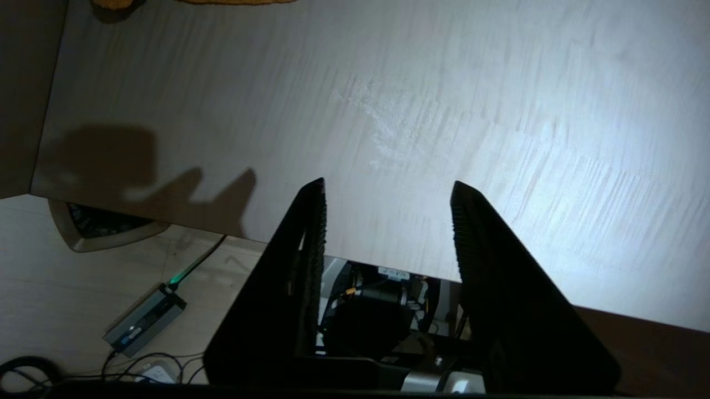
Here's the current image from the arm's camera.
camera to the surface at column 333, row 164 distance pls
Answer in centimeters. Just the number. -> 39.6
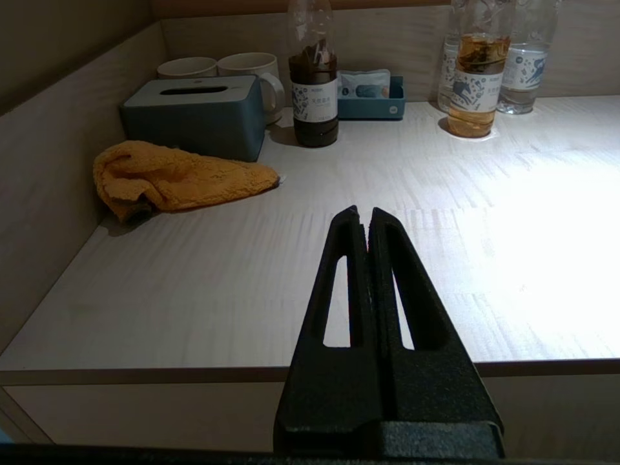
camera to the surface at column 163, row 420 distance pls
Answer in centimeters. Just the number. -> 36.1
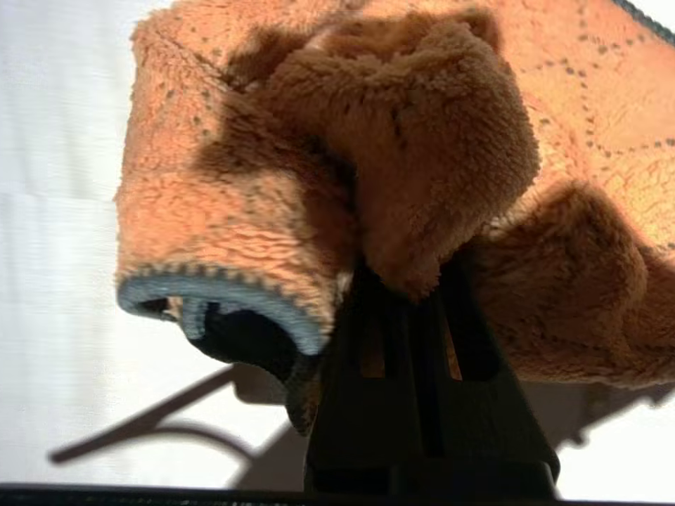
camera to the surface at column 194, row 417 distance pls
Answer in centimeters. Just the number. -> 17.3
